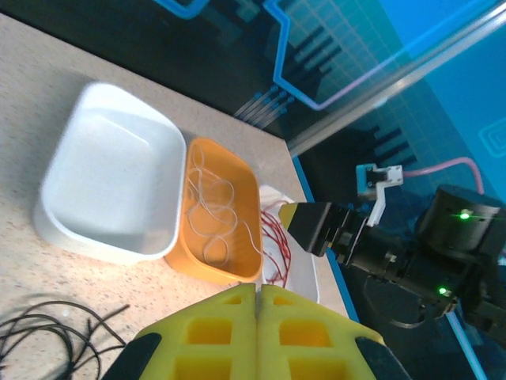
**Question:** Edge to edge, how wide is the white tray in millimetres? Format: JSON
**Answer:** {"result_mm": 162}

